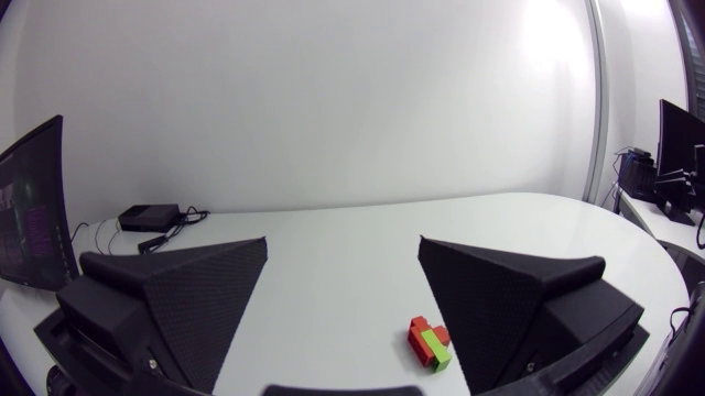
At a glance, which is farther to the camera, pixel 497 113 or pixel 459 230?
pixel 497 113

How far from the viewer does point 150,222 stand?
2.067 feet

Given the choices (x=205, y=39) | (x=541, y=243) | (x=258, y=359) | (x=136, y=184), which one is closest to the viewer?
(x=258, y=359)

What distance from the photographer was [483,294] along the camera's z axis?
5.8 cm

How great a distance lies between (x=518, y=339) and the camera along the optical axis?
4.0 centimetres

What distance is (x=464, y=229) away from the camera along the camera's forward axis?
2.060 feet

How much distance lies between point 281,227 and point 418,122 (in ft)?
1.713

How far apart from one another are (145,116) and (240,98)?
0.375 m

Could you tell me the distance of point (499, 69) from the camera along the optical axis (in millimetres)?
701

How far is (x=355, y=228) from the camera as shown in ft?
2.224

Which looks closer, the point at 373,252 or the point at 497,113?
the point at 373,252

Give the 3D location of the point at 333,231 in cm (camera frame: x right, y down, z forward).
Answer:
(-2.0, 14.2, 66.7)

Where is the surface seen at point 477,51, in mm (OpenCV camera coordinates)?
(464, -433, 677)

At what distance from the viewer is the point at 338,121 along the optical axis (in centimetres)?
72.8

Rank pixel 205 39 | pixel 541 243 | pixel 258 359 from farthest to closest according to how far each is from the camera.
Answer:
1. pixel 205 39
2. pixel 541 243
3. pixel 258 359

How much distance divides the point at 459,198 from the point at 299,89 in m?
0.655

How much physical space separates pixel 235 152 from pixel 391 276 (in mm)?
576

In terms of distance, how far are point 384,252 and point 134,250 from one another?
28.14 inches

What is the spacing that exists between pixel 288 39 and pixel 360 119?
32.5cm

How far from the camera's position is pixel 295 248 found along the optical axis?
593 millimetres

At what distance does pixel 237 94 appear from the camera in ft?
2.202

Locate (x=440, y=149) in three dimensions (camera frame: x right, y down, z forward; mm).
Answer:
(329, -99, 780)

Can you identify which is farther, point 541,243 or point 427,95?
point 427,95
